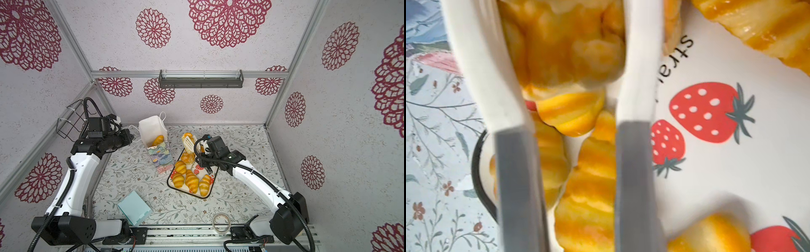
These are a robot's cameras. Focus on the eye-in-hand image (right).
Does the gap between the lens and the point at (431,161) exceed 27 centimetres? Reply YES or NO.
YES
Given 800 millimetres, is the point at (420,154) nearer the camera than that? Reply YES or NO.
YES
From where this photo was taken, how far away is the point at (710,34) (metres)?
Roughly 0.285 metres from the viewpoint.
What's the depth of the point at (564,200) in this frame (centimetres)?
Its depth is about 27.6 centimetres.
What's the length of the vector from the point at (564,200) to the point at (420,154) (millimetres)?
Around 208 millimetres, point to point.
